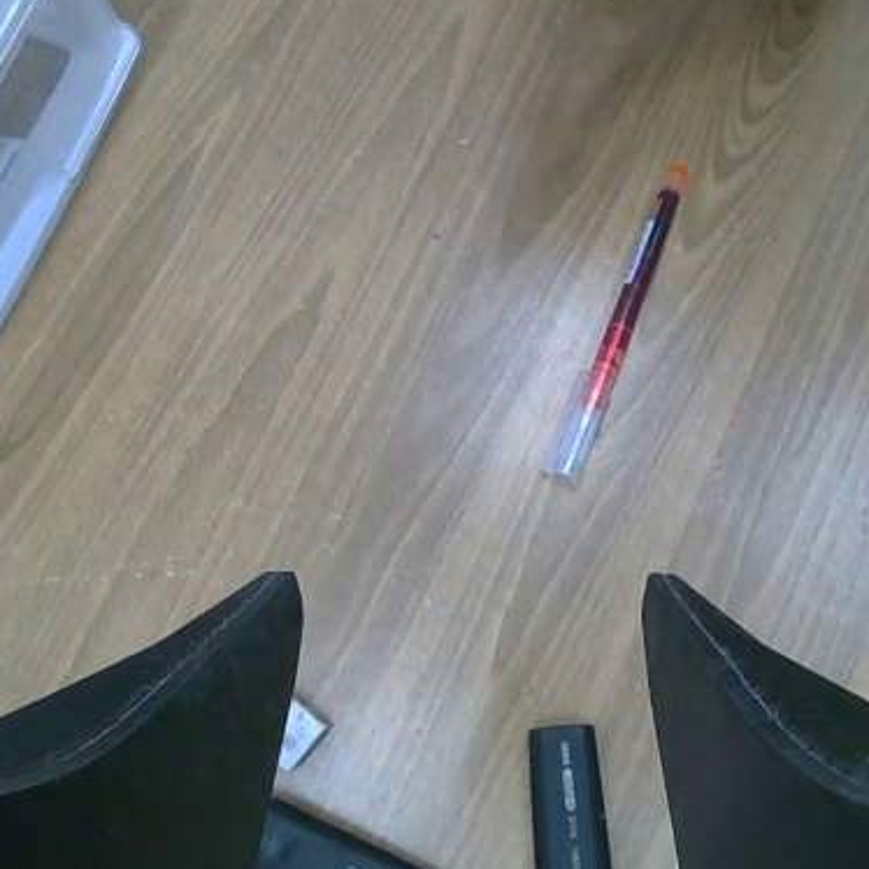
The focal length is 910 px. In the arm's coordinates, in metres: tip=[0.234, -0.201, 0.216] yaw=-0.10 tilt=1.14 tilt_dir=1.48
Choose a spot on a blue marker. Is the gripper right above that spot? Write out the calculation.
Blue marker: pixel (572, 842)
Going straight down, the gripper lands at: (510, 672)
Error right in the image ~ 0.022 m
Error up in the image ~ -0.059 m
Image right, in the arm's axes = (cos(yaw), sin(yaw)) = (cos(-0.10), sin(-0.10)) = (0.995, -0.100)
Image up, in the arm's axes = (-sin(yaw), cos(yaw)) = (0.100, 0.995)
Move = error right * image right + error up * image up = 0.022 * (0.995, -0.100) + (-0.059) * (0.100, 0.995) = (0.016, -0.061) m
New position = tip + move = (0.234, -0.201) + (0.016, -0.061) = (0.250, -0.262) m
Length of the move = sqrt(0.016**2 + (-0.061)**2) = 0.063 m
Lined up (within 0.02 m)? 0.063 >= 0.02, so no
